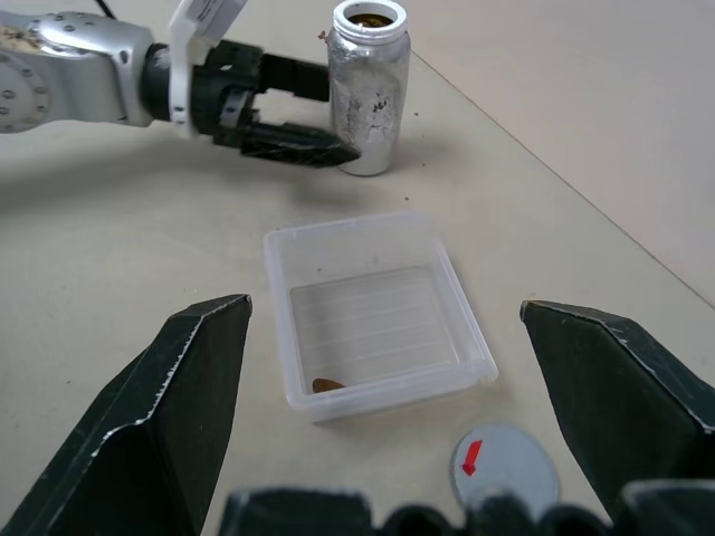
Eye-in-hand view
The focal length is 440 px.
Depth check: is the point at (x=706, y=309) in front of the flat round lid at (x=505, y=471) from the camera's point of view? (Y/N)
N

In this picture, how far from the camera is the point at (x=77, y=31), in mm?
about 255 millimeters

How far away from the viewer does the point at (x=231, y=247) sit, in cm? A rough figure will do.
about 30 centimeters

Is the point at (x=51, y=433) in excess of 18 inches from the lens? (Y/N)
N

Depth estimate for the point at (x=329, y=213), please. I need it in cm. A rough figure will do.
about 32 centimeters

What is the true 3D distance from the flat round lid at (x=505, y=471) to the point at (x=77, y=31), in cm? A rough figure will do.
about 33 centimeters

